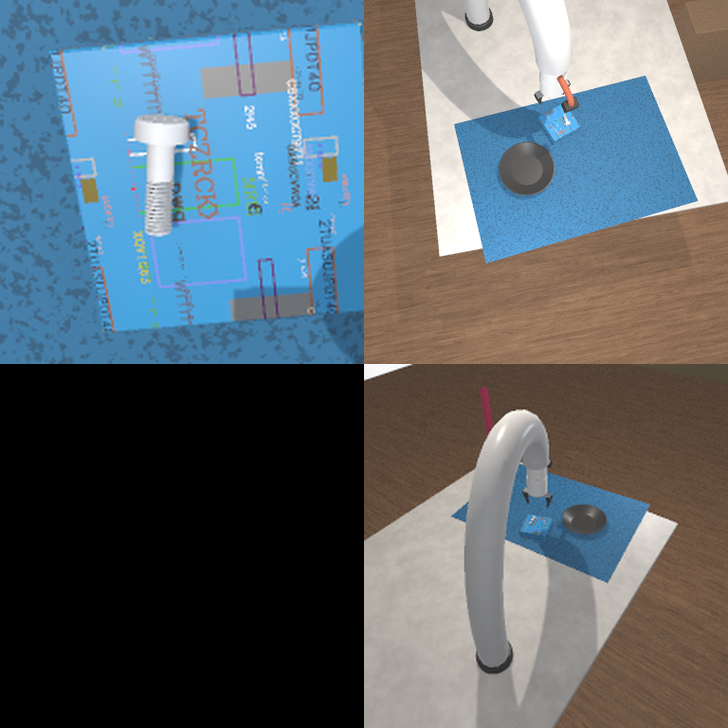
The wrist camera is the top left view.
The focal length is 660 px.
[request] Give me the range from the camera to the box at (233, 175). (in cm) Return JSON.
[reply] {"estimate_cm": 20.1}
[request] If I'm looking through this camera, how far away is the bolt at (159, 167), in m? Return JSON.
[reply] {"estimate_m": 0.192}
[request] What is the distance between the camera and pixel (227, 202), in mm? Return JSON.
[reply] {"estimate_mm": 204}
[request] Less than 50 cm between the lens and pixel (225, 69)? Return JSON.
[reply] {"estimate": true}
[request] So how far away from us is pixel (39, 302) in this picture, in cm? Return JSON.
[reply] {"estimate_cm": 25.2}
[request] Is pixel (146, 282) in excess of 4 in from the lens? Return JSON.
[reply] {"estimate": true}
